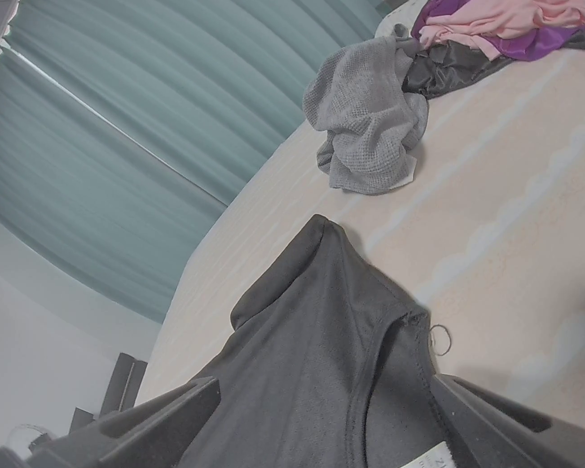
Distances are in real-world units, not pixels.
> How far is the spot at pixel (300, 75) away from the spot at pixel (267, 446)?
150.7 cm.
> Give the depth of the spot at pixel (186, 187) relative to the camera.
153.3 cm.
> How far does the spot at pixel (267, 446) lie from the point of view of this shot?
14.2 cm.
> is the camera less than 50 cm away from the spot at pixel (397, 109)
Yep.
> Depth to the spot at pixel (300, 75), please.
120.3 cm.
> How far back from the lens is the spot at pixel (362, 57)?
24.2 cm.
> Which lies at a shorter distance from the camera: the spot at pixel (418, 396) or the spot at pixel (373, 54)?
The spot at pixel (418, 396).
